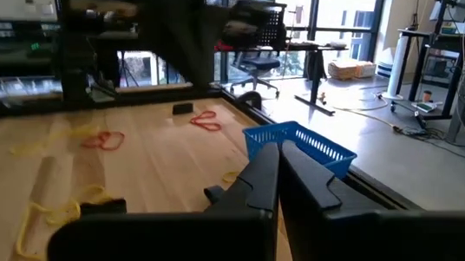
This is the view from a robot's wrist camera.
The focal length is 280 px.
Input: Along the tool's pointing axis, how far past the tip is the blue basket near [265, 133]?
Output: Something like 344 millimeters.
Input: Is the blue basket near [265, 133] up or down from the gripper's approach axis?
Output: Move the gripper down.
